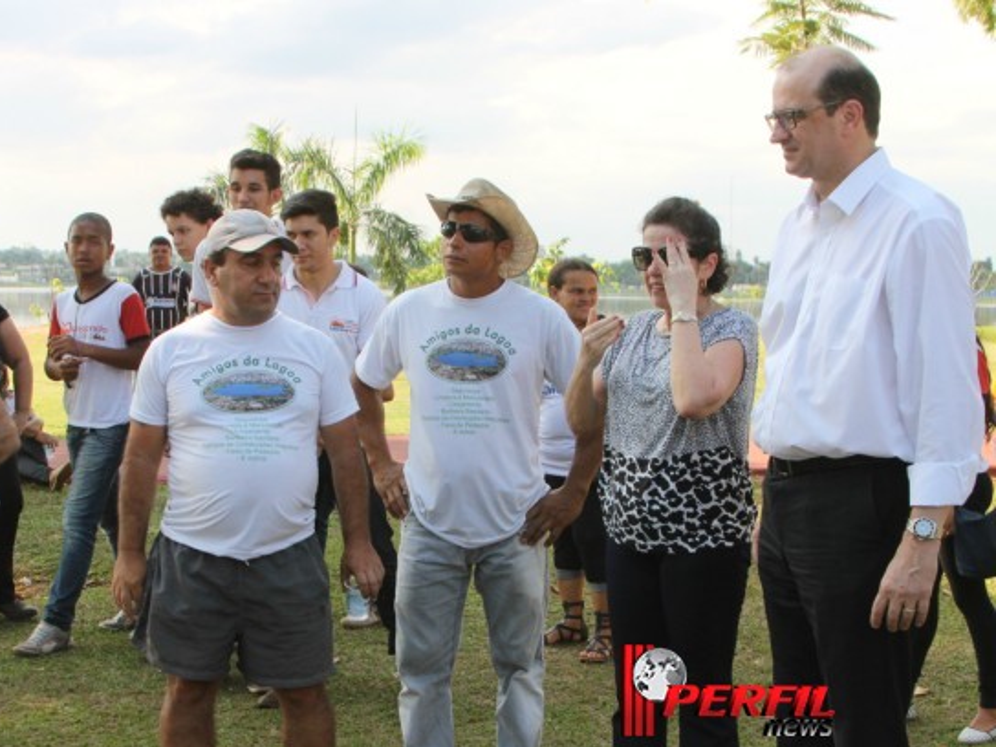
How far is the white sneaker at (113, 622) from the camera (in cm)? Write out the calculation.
Edge pixels: (100, 629), (125, 614)
Real span across the line of sight ≈ 15.9 cm
Span in the image = √((125 − 100)² + (629 − 614)²) = 29 px
Focal length ≈ 1340 px
Distance = focal length × real span ÷ span in the image = 1340 × 15.9 ÷ 29 = 734.7 cm
